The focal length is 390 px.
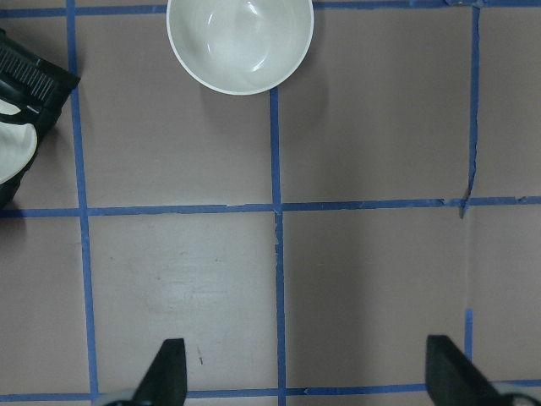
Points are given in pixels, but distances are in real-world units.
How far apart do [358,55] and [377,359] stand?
38.0 centimetres

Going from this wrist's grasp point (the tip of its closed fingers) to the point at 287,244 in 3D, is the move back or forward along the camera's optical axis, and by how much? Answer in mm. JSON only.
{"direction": "forward", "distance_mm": 330}

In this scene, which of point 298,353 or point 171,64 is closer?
point 171,64

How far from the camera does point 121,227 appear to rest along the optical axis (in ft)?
1.60

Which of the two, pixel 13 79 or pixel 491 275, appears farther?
pixel 491 275

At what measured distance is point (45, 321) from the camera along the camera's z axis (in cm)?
49.6

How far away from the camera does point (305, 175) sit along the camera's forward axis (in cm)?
48.3

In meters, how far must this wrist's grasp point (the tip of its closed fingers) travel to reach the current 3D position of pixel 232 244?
0.34

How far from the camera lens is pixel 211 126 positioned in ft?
1.57

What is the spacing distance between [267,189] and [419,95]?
21.8cm

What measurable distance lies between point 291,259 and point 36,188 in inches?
12.84

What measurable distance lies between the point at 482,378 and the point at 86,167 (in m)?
0.48

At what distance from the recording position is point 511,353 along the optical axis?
504 millimetres

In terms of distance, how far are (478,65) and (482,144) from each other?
95mm

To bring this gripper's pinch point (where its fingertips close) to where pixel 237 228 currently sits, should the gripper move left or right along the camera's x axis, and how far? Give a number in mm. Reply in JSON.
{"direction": "left", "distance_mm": 56}

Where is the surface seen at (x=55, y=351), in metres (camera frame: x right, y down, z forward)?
(-0.277, 0.187, 0.499)

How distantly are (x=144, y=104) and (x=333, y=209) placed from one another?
0.26 meters

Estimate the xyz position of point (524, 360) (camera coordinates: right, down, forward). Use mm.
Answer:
(326, 202, 505)

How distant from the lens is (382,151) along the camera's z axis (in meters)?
0.48

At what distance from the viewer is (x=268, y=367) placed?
50.3 cm

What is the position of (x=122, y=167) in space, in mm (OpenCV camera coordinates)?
(-185, -46, 481)

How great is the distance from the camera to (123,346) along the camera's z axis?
0.50 meters

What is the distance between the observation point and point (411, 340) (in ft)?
1.65

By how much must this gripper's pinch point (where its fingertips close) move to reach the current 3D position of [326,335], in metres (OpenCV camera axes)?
(0.056, 0.109, 0.340)
